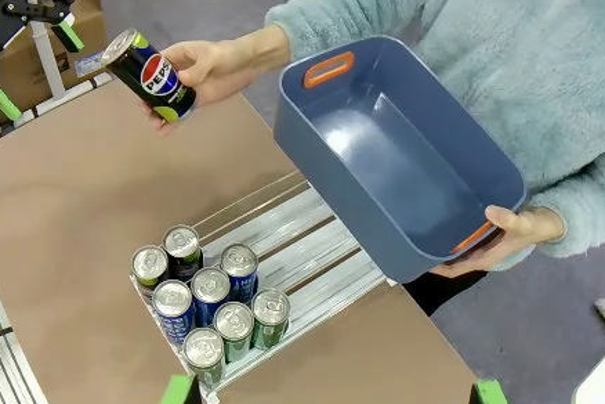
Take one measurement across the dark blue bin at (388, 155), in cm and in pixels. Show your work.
True span ~ 30.0 cm
Edge pixels: (314, 55), (474, 249)
Span in pixels = sqrt((474 - 314)**2 + (249 - 55)**2) = 251 px
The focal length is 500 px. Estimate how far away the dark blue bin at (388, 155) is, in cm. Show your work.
Distance = focal length * true span / span in pixels = 500 * 30.0 / 251 = 59.8 cm
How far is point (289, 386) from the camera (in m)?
0.739
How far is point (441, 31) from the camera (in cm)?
68.4
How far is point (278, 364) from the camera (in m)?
0.751
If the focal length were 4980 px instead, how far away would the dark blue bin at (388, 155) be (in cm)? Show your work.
Distance = focal length * true span / span in pixels = 4980 * 30.0 / 251 = 595.2 cm
